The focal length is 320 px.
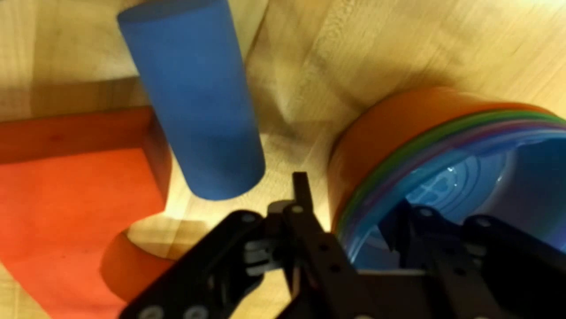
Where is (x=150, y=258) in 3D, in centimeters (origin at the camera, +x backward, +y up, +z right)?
(-21.0, -6.3, -8.6)

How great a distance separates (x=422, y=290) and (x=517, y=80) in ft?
0.487

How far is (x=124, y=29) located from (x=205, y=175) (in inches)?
2.37

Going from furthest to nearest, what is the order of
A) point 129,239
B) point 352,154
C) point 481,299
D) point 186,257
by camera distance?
point 129,239, point 352,154, point 186,257, point 481,299

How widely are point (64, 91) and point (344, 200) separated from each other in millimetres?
133

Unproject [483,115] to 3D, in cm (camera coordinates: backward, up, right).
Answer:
(-12.2, 1.7, 7.5)

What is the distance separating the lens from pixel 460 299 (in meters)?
0.074

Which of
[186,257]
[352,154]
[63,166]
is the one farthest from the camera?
[352,154]

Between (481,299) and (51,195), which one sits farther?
(51,195)

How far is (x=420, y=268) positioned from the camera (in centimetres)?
10.4

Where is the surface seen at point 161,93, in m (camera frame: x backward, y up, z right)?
(-0.114, 0.023, -0.043)

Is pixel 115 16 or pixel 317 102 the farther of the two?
pixel 317 102

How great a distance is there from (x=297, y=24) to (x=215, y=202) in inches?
4.34

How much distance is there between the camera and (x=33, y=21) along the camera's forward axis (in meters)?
0.127

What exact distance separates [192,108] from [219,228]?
0.043 m

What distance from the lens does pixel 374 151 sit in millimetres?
142

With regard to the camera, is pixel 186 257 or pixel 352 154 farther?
pixel 352 154

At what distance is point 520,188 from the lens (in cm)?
18.0

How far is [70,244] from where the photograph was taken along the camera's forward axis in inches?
5.78

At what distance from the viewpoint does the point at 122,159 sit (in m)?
0.126

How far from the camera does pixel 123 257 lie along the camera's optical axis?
0.617 ft

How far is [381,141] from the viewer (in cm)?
14.3
